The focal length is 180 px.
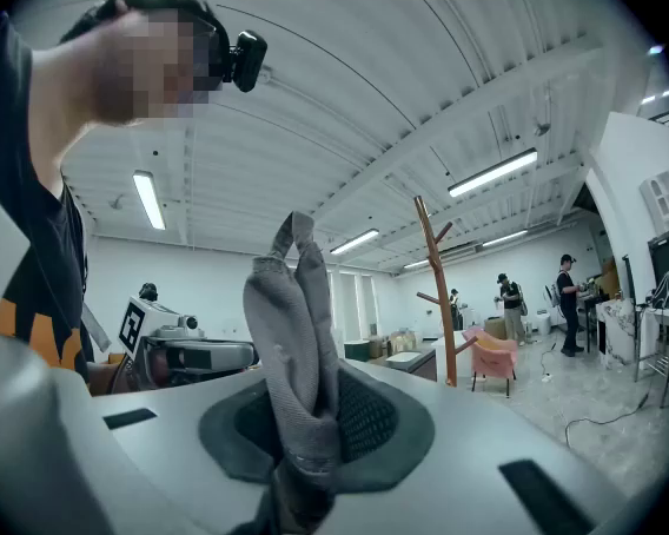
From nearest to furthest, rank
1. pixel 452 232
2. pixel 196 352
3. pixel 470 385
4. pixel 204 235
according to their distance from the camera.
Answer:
pixel 196 352 → pixel 470 385 → pixel 204 235 → pixel 452 232

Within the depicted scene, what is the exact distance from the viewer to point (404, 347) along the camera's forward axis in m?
2.212

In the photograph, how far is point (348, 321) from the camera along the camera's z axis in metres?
4.855

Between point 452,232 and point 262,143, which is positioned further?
point 452,232

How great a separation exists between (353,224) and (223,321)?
318.5 centimetres

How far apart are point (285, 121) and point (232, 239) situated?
276.6cm

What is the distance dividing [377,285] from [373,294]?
0.888 ft

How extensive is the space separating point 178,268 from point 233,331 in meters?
1.678

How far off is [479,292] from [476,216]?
8.031 feet

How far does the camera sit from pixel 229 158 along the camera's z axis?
158.6 cm

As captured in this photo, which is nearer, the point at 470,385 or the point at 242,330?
the point at 470,385

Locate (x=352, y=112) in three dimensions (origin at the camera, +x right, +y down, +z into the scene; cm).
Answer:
(18.7, -140.6, 132.2)

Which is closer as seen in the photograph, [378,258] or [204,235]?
[204,235]

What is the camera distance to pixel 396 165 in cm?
175.6

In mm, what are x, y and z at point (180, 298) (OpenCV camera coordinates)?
(-2886, 583, 2637)

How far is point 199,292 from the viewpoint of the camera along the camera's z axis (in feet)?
9.402

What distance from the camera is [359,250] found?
4.590 m

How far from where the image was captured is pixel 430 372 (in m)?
1.812

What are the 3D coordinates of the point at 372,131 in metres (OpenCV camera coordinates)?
(0.403, -1.369, 1.534)

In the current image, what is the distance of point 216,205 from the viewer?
2290 millimetres

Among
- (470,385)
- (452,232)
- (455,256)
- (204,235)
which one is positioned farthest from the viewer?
(455,256)

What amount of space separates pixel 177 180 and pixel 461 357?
4778mm

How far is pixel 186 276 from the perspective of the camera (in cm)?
279.0
